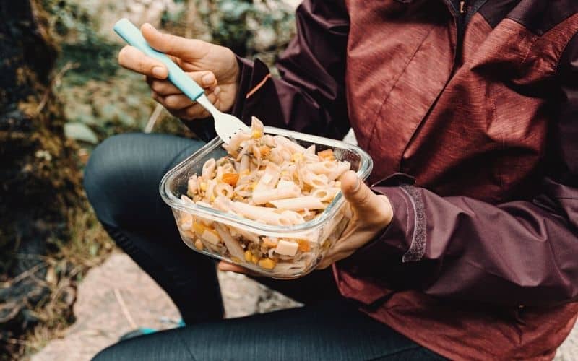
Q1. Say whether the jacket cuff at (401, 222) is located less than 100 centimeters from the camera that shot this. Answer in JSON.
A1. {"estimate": true}

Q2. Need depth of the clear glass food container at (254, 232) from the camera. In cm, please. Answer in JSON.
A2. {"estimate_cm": 68.6}

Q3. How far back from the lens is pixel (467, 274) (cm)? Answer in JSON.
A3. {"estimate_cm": 75.6}

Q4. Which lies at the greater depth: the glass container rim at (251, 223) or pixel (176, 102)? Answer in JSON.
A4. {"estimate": "pixel (176, 102)"}

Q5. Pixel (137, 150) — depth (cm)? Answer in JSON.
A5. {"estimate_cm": 99.5}

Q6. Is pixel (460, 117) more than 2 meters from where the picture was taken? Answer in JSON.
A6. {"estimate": false}

